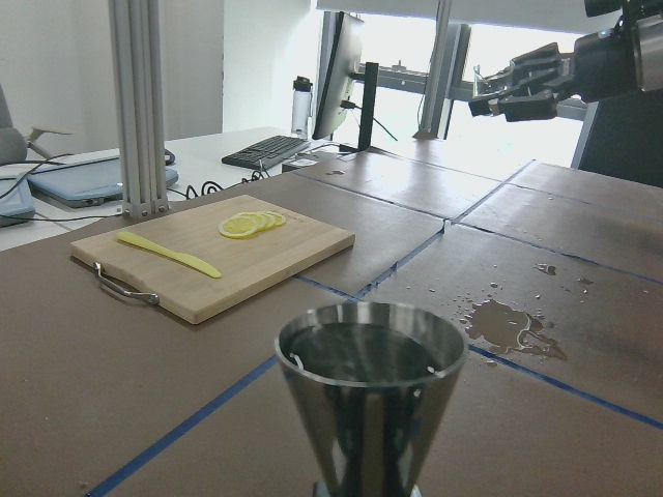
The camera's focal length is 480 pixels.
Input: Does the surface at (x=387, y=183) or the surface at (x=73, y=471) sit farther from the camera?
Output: surface at (x=387, y=183)
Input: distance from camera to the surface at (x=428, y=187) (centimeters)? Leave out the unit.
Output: 111.8
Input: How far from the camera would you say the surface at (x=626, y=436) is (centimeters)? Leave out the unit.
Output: 44.0
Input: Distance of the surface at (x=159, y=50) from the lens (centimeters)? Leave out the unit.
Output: 68.5
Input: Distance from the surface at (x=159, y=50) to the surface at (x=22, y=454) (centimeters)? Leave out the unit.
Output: 54.9
